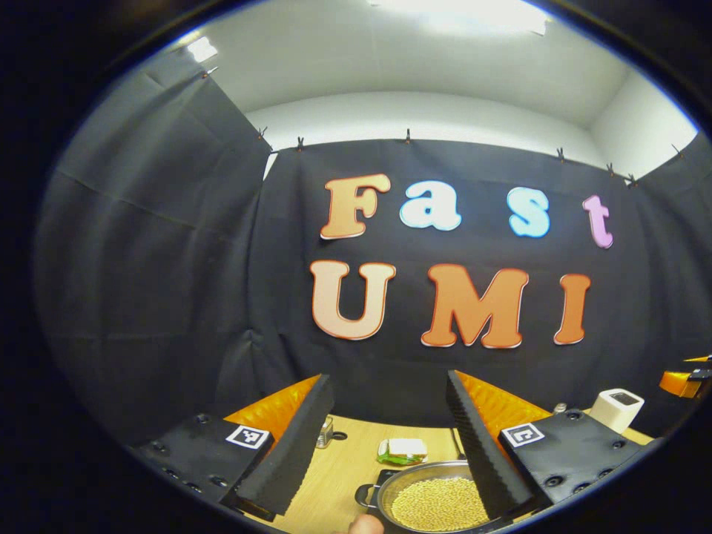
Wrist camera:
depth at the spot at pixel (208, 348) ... 28.1 in.
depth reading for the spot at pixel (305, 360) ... 33.5 in.
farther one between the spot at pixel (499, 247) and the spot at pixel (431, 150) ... The spot at pixel (431, 150).
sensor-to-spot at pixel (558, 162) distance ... 25.7 in.
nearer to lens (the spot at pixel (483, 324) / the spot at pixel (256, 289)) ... The spot at pixel (483, 324).
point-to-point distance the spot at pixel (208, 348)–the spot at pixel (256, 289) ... 13.7 in.
